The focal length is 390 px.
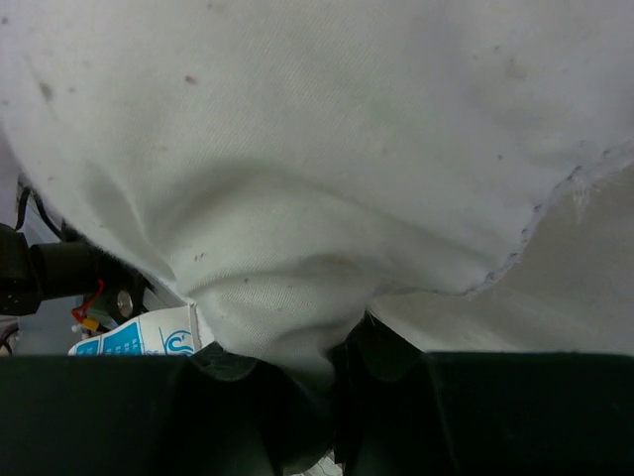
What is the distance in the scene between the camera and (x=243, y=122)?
0.249 feet

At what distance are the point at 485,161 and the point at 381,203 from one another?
2.4 centimetres

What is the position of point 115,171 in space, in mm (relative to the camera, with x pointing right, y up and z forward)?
(-41, 13, 80)

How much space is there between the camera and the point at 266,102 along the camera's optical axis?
76 millimetres

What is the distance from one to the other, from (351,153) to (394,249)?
0.024m

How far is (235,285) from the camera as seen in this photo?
84mm

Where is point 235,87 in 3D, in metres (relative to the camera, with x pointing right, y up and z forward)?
(-0.015, 0.028, 0.074)

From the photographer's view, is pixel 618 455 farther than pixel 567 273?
No

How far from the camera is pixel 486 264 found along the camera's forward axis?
95 millimetres

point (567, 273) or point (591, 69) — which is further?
point (567, 273)

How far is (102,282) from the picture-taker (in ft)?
1.467

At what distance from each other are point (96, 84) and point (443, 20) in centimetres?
6.6

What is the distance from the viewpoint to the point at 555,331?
0.590ft

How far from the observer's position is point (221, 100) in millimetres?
75

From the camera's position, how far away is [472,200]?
8.7cm

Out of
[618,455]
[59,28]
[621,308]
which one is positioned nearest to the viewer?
[618,455]

